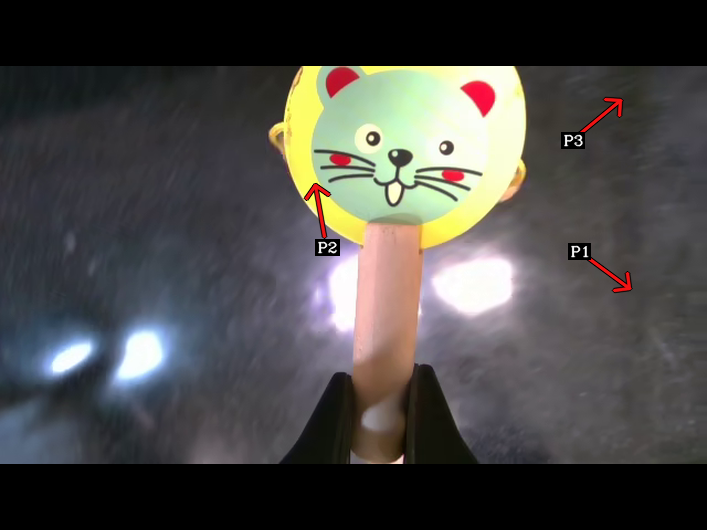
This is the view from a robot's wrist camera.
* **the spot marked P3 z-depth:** 225 millimetres
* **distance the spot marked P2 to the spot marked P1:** 268 millimetres
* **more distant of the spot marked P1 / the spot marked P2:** The spot marked P1
